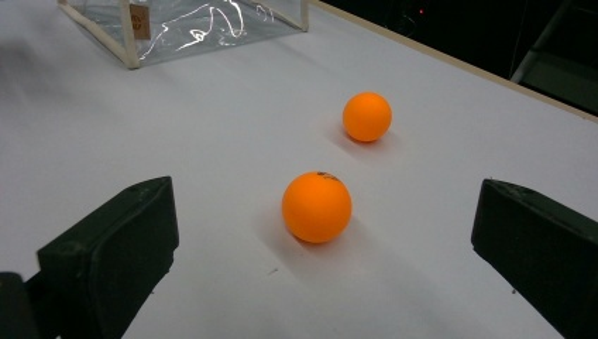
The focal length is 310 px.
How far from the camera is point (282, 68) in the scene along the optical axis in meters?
0.35

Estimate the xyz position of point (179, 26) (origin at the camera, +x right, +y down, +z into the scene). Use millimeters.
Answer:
(-154, -188, 398)

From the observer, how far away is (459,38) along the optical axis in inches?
61.05

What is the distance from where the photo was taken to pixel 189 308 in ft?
0.48

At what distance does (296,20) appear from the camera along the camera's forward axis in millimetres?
452

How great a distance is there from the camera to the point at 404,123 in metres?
0.29

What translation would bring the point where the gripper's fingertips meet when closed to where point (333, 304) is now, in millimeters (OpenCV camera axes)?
(9, 61, 45)

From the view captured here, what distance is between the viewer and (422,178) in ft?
0.77

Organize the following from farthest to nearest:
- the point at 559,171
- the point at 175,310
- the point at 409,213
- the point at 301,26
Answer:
the point at 301,26, the point at 559,171, the point at 409,213, the point at 175,310

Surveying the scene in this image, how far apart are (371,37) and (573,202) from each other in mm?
327

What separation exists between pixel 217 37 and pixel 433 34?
1771mm

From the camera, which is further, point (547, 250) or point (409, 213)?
point (409, 213)

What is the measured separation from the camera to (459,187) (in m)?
0.23

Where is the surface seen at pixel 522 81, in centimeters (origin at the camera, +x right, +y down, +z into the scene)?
(102.9, -40.6, 139.0)

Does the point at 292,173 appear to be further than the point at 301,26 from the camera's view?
No

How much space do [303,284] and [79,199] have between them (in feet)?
0.47

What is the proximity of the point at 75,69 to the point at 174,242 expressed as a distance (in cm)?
29.8

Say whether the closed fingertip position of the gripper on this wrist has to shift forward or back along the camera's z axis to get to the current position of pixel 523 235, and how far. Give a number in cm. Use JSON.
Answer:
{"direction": "back", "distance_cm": 3.9}

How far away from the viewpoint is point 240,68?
0.33m

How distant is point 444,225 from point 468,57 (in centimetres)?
158.7

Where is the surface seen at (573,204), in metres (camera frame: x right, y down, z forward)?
(0.214, 0.026, 0.236)

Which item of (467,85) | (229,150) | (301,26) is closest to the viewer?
(229,150)

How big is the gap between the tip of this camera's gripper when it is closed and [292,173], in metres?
0.11

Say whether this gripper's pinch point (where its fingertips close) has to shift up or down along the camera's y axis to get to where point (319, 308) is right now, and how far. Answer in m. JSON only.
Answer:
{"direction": "down", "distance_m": 0.062}

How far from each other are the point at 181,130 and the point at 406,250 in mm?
188

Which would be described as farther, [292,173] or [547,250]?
[292,173]

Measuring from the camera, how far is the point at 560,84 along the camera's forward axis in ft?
4.23
